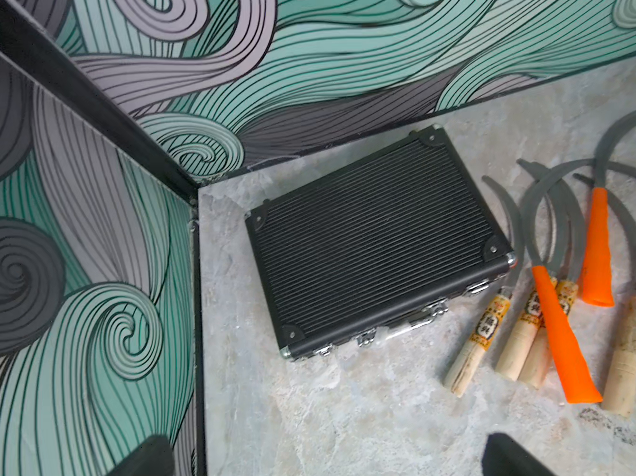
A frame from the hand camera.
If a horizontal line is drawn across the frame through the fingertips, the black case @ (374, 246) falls above it.
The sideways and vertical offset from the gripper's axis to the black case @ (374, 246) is 61 millimeters right and 74 millimeters down.
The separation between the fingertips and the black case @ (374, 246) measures 319 millimeters.
